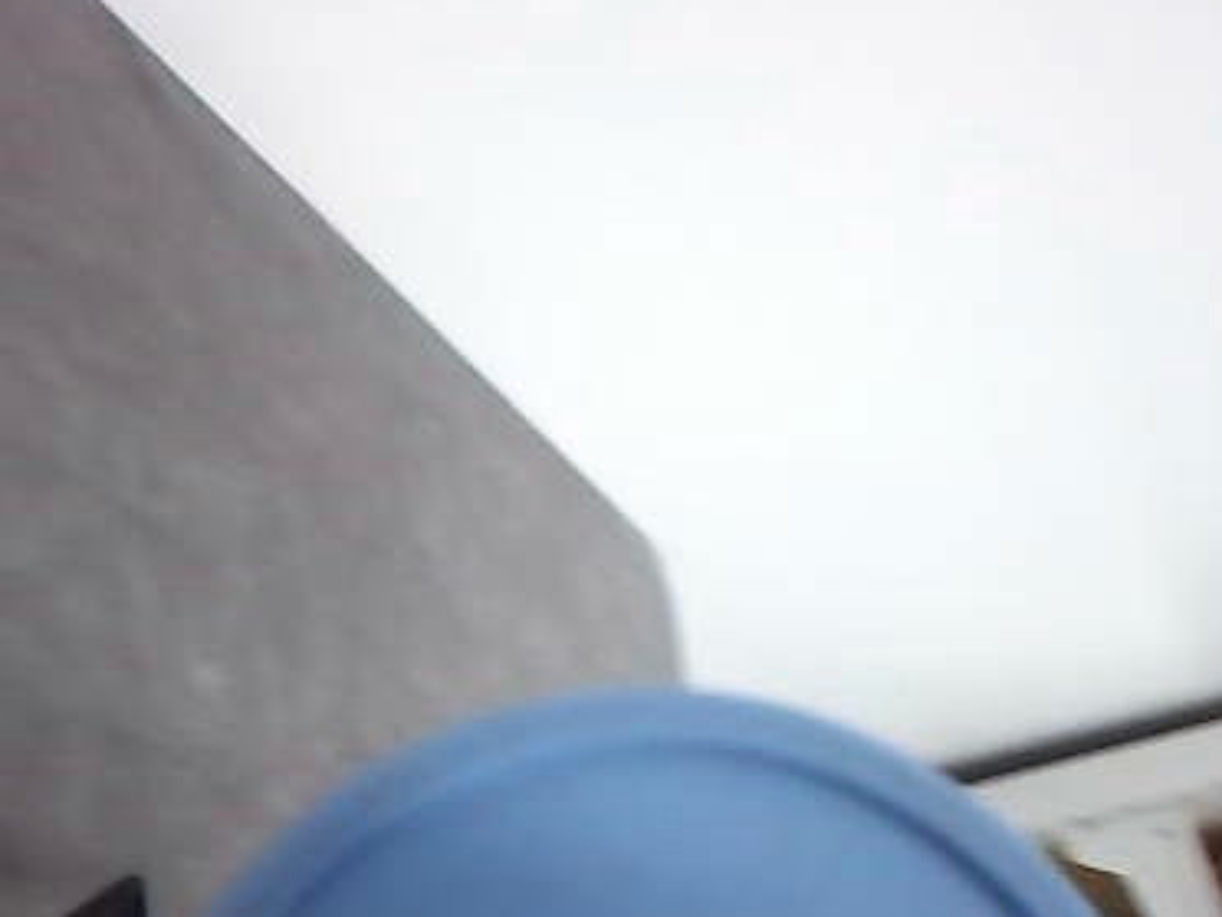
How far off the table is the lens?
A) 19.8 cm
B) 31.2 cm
B
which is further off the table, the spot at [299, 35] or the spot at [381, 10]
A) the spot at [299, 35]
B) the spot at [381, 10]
B
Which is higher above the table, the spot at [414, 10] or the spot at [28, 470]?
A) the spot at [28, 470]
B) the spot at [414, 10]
B
